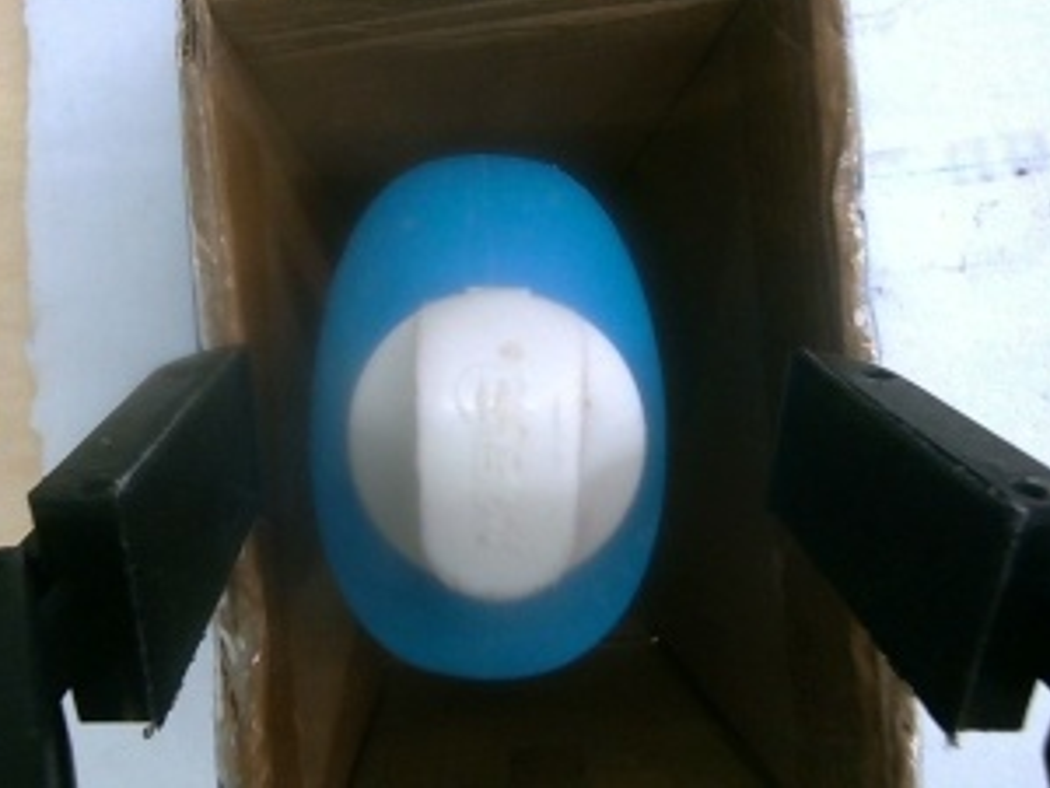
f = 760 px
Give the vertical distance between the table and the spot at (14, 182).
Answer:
0.0 cm
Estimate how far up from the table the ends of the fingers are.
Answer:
16.3 cm
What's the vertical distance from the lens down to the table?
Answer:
27.6 cm
